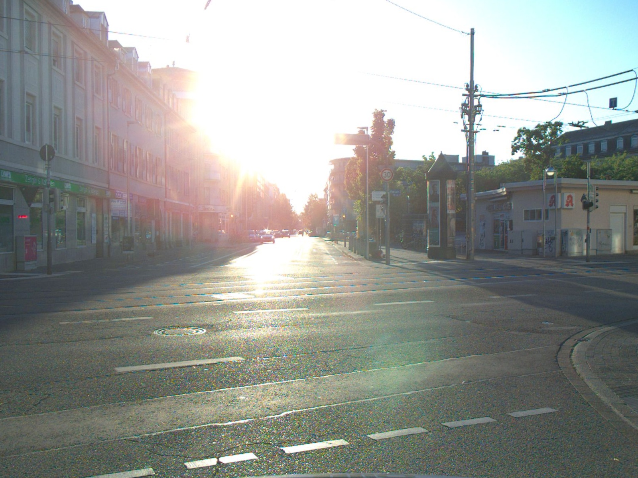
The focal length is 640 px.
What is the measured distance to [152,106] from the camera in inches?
1931

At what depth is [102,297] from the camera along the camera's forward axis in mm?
14552

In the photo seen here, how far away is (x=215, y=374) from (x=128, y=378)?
2.88 feet

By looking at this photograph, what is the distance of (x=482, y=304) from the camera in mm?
12850

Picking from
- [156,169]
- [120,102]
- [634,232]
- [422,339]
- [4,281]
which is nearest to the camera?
[422,339]

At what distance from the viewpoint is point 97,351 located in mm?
7972

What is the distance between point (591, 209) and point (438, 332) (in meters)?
29.5

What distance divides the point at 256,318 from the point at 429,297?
15.4 ft

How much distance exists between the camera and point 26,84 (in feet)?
88.2

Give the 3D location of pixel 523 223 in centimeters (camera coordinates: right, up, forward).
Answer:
(1196, 88, 3750)

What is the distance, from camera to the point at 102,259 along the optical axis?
35197 millimetres

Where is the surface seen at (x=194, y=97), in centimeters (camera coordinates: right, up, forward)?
(-1544, 1670, 8000)

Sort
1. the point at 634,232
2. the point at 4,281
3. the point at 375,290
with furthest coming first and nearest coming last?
the point at 634,232, the point at 4,281, the point at 375,290

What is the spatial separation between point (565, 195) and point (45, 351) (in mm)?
31632

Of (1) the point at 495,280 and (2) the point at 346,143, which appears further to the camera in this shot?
(2) the point at 346,143

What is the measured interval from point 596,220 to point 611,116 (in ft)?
41.1

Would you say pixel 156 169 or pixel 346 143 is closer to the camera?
pixel 346 143

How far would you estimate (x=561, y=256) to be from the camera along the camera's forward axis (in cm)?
3045

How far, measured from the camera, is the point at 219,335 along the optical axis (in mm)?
9215

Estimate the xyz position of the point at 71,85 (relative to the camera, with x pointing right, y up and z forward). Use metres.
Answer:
(-12.20, 7.24, 31.90)

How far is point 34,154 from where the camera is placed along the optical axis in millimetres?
27583

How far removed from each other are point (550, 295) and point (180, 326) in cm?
855
